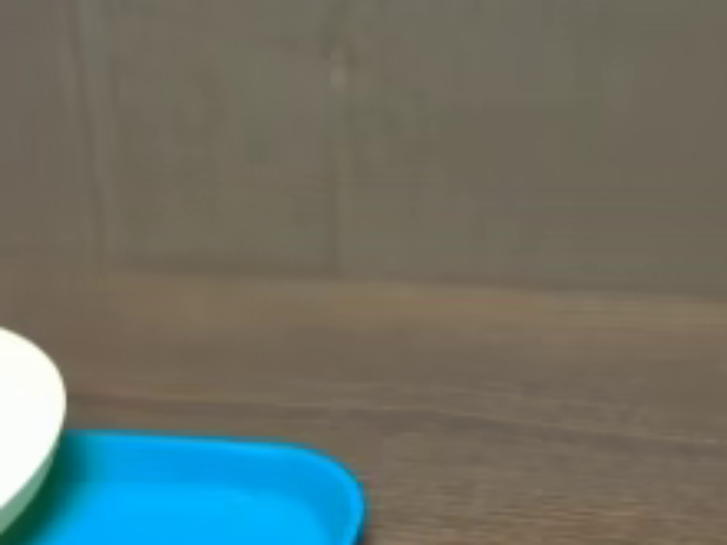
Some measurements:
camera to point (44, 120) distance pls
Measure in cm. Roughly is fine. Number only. 67
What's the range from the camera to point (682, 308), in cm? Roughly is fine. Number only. 59
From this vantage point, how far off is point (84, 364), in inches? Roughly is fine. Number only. 22
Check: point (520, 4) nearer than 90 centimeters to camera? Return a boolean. true
